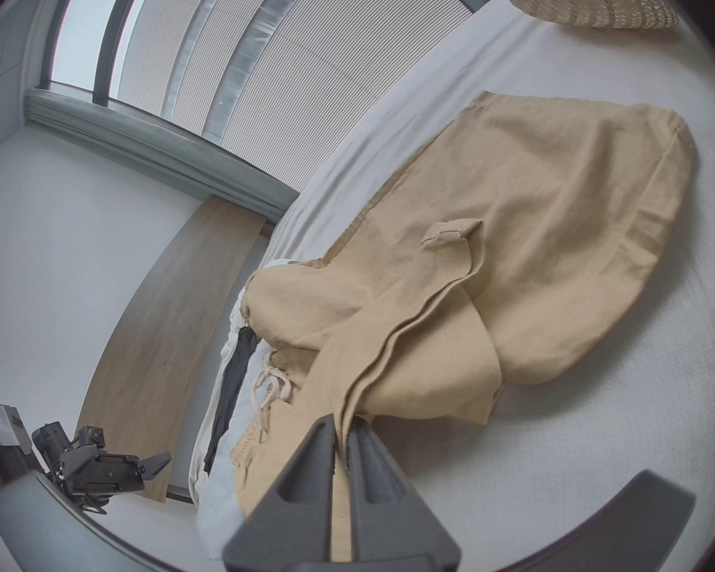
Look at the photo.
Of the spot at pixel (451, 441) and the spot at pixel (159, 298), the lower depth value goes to the spot at pixel (451, 441).
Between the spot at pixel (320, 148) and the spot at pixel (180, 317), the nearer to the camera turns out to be the spot at pixel (180, 317).
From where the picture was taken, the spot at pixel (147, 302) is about 68.8 cm away.
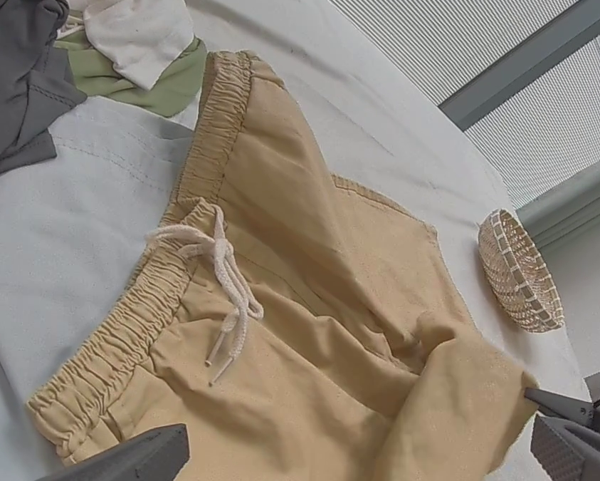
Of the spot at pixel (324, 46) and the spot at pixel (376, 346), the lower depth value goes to the spot at pixel (376, 346).
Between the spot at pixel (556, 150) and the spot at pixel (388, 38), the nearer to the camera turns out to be the spot at pixel (388, 38).
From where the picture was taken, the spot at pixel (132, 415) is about 16.6 cm away.
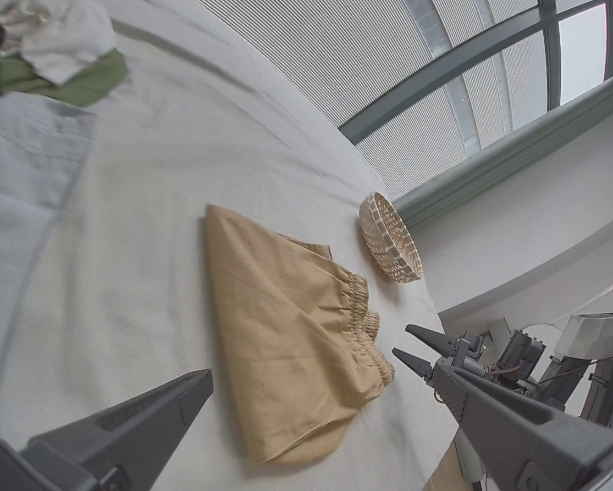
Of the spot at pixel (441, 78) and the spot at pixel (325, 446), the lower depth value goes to the spot at pixel (325, 446).
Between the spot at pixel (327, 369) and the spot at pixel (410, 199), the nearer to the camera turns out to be the spot at pixel (327, 369).
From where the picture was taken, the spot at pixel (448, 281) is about 172.6 cm away.
